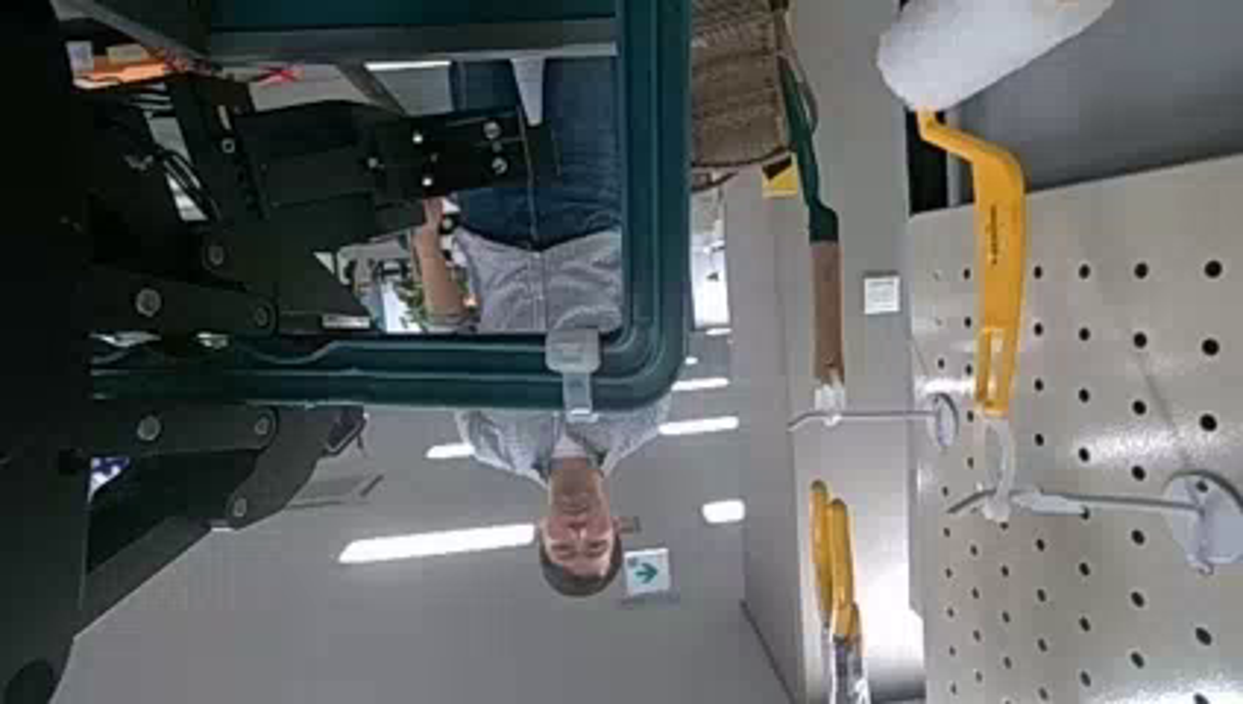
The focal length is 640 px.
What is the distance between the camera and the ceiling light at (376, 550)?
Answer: Approx. 3384mm
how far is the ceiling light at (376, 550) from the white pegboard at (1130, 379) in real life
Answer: Approx. 3620mm
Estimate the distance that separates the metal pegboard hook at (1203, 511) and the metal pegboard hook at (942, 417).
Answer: Approx. 173mm
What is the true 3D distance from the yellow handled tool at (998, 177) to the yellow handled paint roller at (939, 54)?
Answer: Approx. 46mm
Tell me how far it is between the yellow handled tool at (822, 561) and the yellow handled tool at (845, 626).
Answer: Approx. 43mm
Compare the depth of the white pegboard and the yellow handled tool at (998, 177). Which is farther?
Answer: The white pegboard
